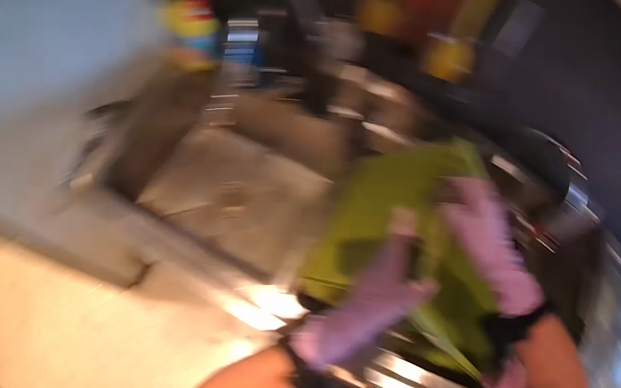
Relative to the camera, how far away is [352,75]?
2.153 ft

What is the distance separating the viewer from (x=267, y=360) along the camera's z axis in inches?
11.35

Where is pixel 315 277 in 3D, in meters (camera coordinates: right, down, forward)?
(0.010, 0.150, 0.544)

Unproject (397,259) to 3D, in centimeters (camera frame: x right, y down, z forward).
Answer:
(11.3, 8.1, 38.2)

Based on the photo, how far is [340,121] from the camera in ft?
2.495

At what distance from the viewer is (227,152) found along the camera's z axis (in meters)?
0.926

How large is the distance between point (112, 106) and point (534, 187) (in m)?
1.120

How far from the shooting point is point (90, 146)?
656mm

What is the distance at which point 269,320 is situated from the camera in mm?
531

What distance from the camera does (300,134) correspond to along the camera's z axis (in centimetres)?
81.7

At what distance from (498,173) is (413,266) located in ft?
1.685

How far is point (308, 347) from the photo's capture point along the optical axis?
307mm

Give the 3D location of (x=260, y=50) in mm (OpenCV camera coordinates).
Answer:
(-115, -352, 687)

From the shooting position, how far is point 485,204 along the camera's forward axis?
0.356 meters
